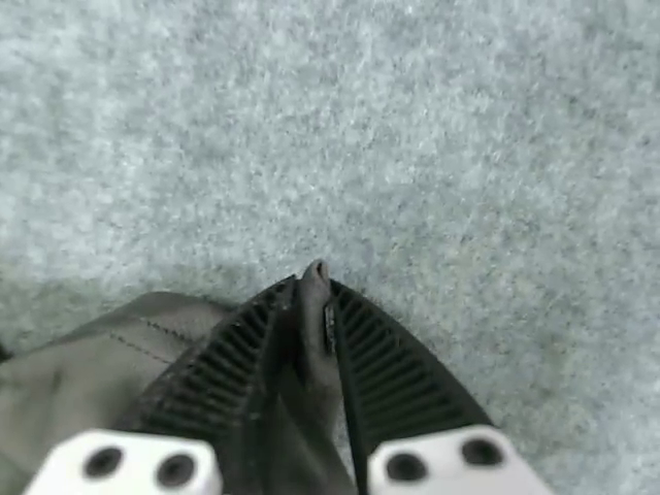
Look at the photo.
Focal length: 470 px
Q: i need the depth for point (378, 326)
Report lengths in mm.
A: 112 mm
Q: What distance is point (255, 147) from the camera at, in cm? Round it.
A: 12 cm
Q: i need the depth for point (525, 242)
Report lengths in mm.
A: 134 mm
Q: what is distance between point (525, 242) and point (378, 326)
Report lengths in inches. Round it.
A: 2 in
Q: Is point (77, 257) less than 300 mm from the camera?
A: yes
